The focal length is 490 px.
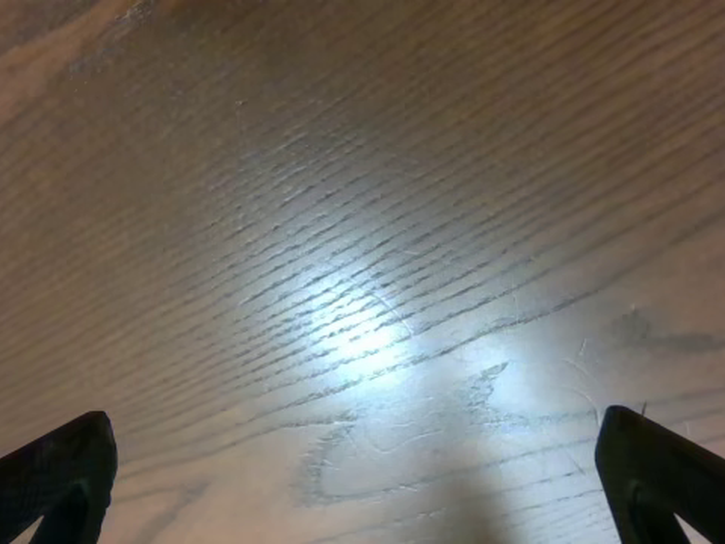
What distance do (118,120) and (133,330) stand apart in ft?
0.293

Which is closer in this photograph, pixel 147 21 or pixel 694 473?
pixel 694 473

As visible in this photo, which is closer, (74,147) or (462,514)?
(74,147)

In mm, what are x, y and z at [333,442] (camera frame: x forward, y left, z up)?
(234, 14, -81)

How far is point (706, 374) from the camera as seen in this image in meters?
0.210

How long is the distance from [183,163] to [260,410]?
11.6 centimetres

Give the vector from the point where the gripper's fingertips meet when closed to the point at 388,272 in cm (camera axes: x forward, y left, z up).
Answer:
(10.0, -1.3, 3.4)

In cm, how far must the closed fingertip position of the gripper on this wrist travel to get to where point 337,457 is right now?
15.4

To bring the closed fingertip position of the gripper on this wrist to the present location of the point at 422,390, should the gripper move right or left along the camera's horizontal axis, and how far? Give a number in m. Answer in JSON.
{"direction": "right", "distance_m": 0.029}

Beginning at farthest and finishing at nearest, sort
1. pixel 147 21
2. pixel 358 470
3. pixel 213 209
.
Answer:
pixel 358 470, pixel 213 209, pixel 147 21

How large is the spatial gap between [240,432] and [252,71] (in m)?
0.162

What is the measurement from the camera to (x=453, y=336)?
20.6cm

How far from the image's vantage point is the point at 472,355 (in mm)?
210

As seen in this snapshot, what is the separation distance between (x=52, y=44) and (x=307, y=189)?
9.9 centimetres

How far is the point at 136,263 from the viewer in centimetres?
19.7

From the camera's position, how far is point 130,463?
245 millimetres

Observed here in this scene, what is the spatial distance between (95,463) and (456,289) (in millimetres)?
142

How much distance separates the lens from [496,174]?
0.177 meters

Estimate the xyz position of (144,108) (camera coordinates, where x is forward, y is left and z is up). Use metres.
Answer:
(0.171, 0.077, 0.058)

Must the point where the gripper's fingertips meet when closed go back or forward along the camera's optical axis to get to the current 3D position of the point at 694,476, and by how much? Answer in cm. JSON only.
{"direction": "back", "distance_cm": 2.5}

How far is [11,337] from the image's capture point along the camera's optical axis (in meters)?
0.215

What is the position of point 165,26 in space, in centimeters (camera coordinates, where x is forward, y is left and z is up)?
(15.9, 6.5, 8.1)

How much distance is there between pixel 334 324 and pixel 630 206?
4.79 inches

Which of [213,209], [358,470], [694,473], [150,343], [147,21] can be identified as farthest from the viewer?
[358,470]

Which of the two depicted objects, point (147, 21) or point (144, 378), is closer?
point (147, 21)

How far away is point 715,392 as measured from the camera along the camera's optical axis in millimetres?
214

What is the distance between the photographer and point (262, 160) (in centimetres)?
17.7
